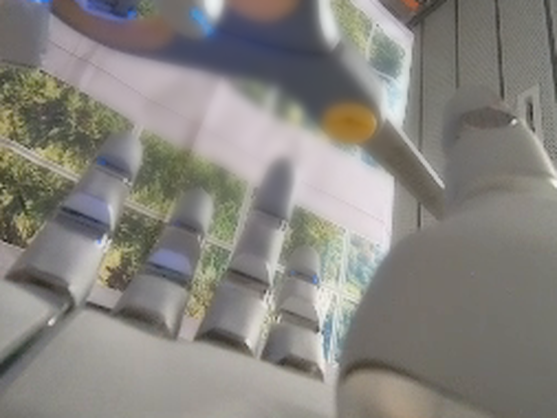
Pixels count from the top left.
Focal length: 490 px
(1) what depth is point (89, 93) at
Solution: 0.728 m
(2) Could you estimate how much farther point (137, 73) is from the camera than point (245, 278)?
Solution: 0.639 m
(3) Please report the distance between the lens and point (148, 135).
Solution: 0.759 m
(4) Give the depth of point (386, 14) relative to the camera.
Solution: 1.196 m
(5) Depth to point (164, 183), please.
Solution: 0.748 m
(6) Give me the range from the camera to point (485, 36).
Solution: 1.998 m
